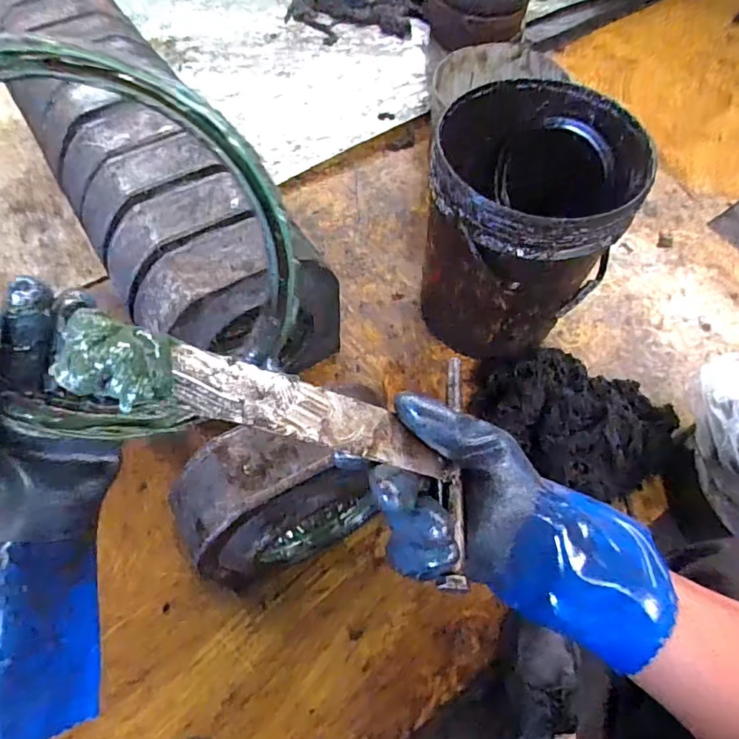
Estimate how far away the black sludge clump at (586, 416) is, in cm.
92.5
